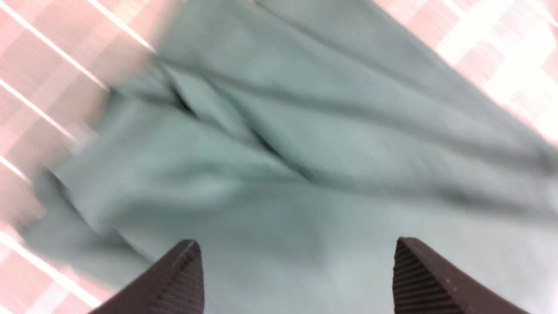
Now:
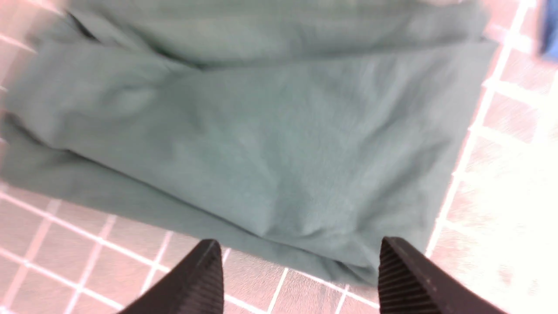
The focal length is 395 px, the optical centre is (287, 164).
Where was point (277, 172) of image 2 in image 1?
out of view
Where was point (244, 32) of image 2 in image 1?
[365, 138]
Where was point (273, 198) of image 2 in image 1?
out of view
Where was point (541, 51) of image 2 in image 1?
out of view
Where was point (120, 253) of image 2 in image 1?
out of view
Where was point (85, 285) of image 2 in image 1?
out of view
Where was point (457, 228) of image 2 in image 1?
out of view
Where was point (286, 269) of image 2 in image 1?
out of view
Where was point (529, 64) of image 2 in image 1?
out of view
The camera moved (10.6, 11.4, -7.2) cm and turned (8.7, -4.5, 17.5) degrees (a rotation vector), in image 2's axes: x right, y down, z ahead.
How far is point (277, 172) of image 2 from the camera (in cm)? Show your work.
Same point in image 1: out of view, so can't triangulate
Depth ≈ 28.2 cm
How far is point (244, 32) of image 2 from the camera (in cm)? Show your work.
Same point in image 1: (365, 138)
Lens distortion: small
Corrected for the turn = (365, 138) rotated by (-8.7, 4.5, -17.5) degrees = (395, 170)
Parallax in x = 395 − 244 = 151 px
Pixels from centre = 395 − 287 = 108 px
Depth = (focal length × move right − pixels from centre × move ahead) ÷ parallax = (395 × 10.6 − 108 × (-7.2)) ÷ 151 = (4187 − (-777.6)) ÷ 151 = 4964.6 ÷ 151 = 32.9 cm
